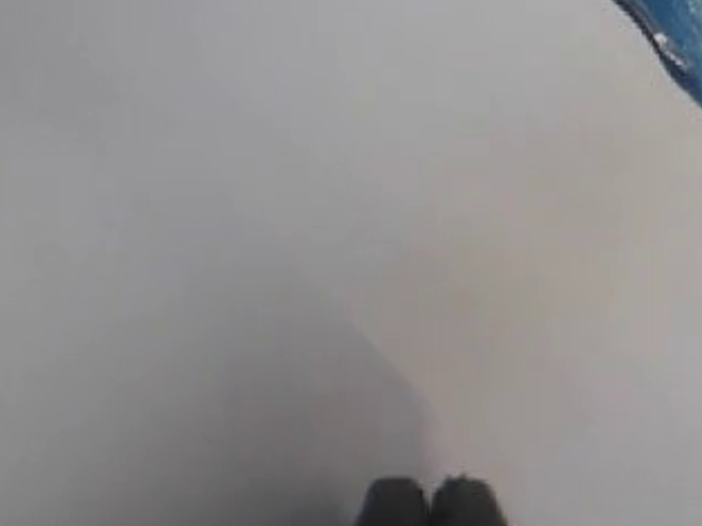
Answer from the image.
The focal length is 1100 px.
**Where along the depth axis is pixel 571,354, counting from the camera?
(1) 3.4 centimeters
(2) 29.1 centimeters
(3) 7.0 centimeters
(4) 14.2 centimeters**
(4)

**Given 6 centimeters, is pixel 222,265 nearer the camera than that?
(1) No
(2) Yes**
(1)

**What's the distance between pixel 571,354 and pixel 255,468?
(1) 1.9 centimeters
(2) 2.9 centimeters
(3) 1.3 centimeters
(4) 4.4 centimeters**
(4)

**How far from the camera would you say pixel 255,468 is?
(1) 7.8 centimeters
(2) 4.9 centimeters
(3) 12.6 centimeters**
(3)

